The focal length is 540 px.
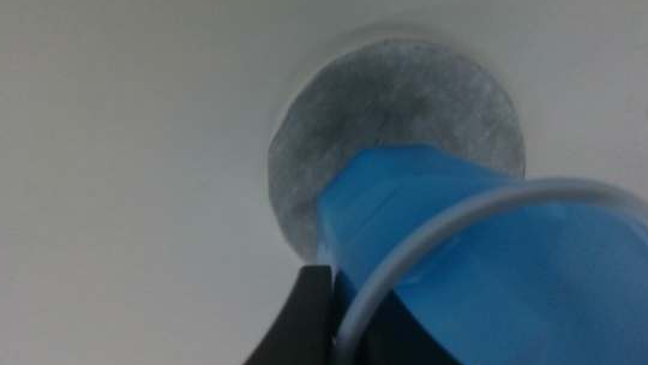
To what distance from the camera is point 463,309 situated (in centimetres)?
17.9

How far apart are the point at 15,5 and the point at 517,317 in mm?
189

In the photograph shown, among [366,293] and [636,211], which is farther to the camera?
[636,211]

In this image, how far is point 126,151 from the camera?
18.1 centimetres

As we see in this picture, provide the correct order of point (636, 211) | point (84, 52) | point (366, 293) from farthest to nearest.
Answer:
point (636, 211) → point (84, 52) → point (366, 293)

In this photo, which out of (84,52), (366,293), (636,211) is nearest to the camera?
(366,293)

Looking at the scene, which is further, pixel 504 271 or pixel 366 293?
pixel 504 271

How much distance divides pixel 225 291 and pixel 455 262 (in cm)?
8.1

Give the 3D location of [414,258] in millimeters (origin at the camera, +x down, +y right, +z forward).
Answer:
(24, 29, 174)

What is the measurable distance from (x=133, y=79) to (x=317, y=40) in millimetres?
61

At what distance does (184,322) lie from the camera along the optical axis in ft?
0.647

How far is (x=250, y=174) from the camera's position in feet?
0.605

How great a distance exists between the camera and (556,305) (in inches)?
7.27

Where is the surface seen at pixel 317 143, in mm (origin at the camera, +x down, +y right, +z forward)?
(-13, -2, 180)

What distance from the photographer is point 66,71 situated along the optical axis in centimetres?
17.5

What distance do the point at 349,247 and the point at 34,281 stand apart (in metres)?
0.111

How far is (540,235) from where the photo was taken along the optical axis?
0.616 ft

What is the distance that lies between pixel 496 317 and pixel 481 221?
0.104ft

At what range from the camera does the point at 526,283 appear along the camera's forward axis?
0.604 feet

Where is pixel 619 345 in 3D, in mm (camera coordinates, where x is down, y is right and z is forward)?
(57, 103, 191)

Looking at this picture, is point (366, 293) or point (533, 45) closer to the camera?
point (366, 293)

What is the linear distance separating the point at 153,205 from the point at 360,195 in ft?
0.233

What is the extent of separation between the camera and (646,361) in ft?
0.633
